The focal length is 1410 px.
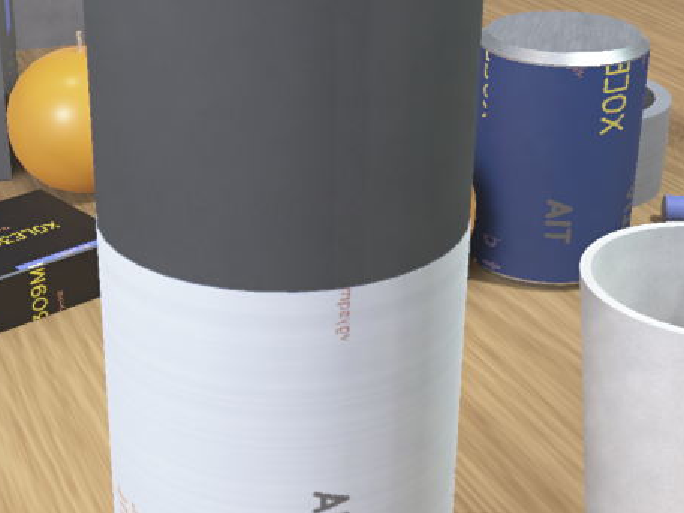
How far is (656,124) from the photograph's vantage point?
722 mm

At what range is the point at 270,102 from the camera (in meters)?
0.277

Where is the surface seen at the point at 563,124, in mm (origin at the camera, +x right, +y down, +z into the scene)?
(94, -56, 610)

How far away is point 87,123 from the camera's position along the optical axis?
697 millimetres

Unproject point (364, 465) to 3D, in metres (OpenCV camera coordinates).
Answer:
(0.005, 0.047, 0.319)

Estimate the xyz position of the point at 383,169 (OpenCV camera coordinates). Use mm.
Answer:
(8, -18, 290)

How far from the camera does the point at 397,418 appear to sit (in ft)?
1.046

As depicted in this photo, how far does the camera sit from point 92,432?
0.530 meters

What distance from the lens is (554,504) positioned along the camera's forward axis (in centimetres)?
49.6

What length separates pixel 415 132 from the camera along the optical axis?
291mm

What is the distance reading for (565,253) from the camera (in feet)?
2.087

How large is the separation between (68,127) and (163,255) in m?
0.414

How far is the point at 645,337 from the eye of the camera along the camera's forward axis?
0.388m
